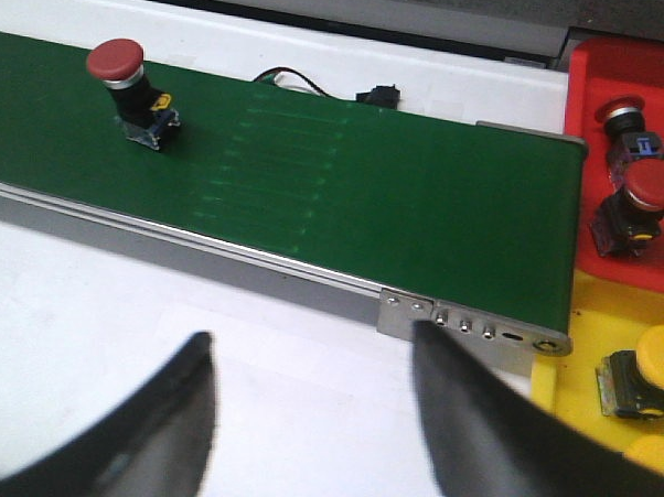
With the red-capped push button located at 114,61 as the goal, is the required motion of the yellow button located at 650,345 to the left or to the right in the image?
Left.
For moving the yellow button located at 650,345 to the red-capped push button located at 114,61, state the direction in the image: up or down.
Up.
